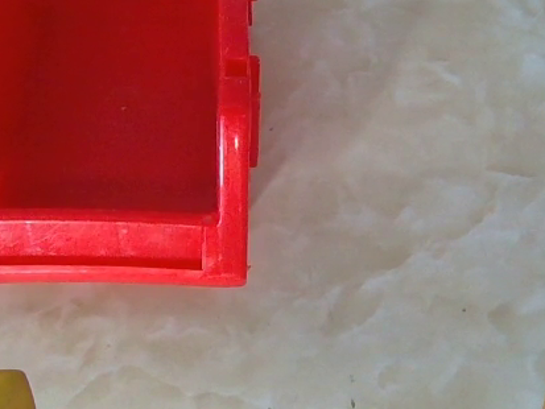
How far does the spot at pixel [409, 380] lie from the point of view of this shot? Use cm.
20.4 cm.
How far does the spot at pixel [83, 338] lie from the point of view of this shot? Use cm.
20.8 cm.
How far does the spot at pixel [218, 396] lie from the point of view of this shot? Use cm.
20.1 cm.
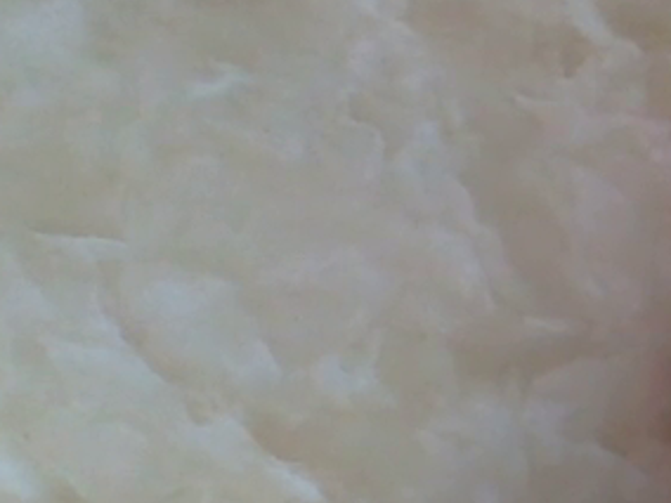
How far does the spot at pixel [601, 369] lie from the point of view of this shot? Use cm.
26.4 cm.
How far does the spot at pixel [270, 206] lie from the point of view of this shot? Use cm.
26.1 cm.
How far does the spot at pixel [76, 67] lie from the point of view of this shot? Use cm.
26.6 cm.
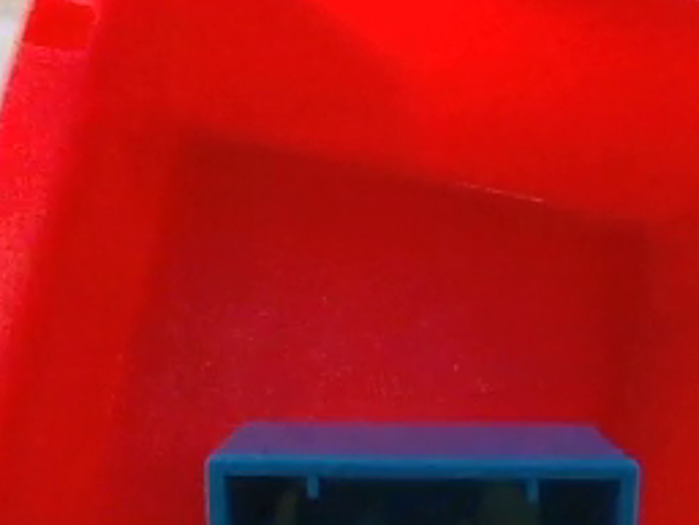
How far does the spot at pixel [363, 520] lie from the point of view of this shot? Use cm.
8.1 cm.
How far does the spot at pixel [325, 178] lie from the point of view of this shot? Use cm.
21.0 cm.
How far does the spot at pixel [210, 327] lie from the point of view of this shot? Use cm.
19.9 cm.
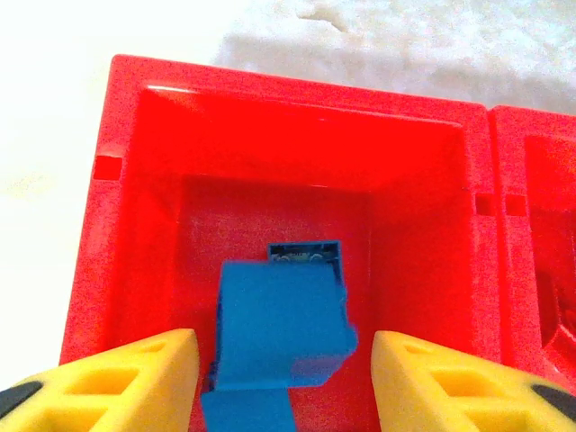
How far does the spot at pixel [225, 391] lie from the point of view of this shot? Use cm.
13.0 cm.
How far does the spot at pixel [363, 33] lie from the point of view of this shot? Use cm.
20.8 cm.
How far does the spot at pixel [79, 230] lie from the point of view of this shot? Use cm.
16.5 cm.
